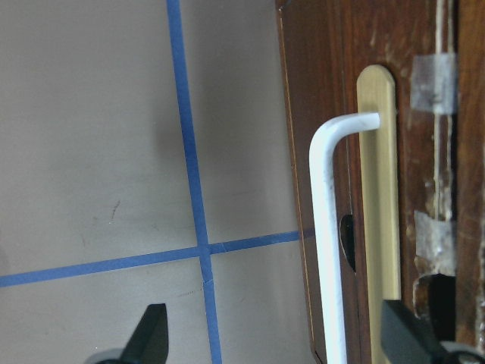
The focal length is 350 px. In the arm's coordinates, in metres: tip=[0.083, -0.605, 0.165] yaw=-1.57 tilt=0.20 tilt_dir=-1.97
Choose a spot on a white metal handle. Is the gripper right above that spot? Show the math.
White metal handle: pixel (341, 127)
Where the gripper would land: (226, 212)
Offset right in the picture ~ 0.034 m
Offset up in the picture ~ 0.081 m
Picture right, in the arm's axes = (cos(yaw), sin(yaw)) = (cos(-1.57), sin(-1.57)) = (0.001, -1.000)
Picture up, in the arm's axes = (-sin(yaw), cos(yaw)) = (1.000, 0.001)
Move = offset right * picture right + offset up * picture up = 0.034 * (0.001, -1.000) + 0.081 * (1.000, 0.001) = (0.081, -0.034) m
New position = tip + move = (0.083, -0.605) + (0.081, -0.034) = (0.164, -0.639) m
Length of the move = sqrt(0.081**2 + (-0.034)**2) = 0.088 m
Lined up (within 0.02 m)? 0.088 >= 0.02, so no
